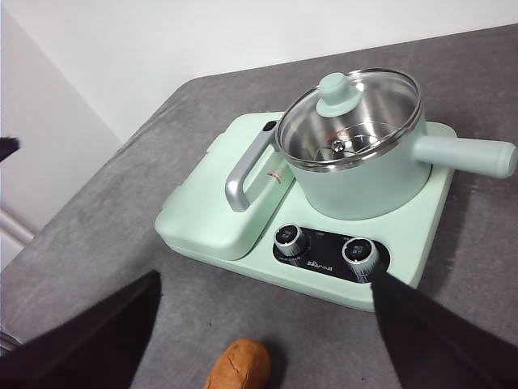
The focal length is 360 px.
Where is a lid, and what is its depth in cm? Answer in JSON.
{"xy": [351, 119], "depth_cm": 39.4}
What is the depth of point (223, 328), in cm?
45.1
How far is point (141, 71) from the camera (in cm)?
121.5
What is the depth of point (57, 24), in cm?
123.1
